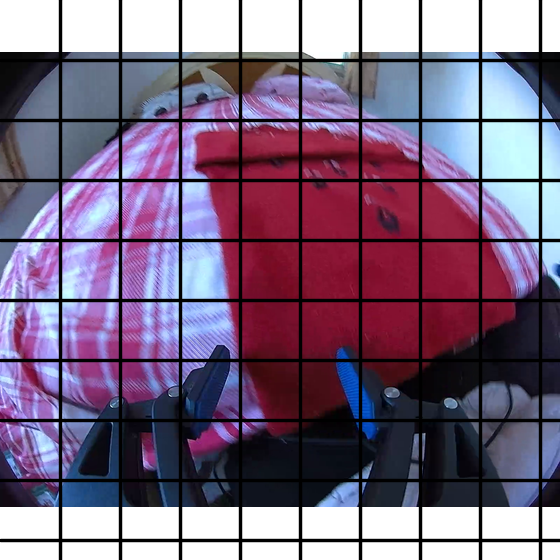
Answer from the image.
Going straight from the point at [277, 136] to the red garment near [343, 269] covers 319 mm.
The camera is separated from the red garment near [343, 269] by 157 mm.
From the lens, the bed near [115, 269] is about 158 mm away.
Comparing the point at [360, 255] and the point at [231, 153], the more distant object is the point at [231, 153].
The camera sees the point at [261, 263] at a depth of 155 mm.
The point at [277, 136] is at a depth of 320 mm.
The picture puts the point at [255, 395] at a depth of 122 mm.
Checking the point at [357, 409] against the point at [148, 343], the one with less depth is the point at [357, 409].
